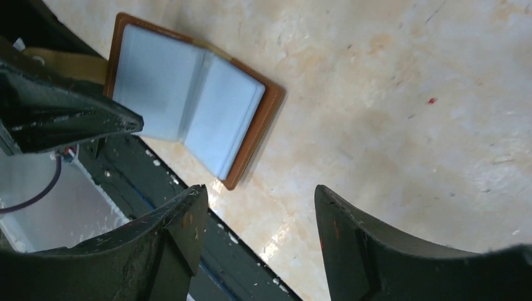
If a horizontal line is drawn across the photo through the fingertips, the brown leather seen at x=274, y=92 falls above it.
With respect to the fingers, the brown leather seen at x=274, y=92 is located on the right.
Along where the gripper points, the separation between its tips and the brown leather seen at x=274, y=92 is 0.090 m.
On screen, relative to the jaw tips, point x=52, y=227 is lower.
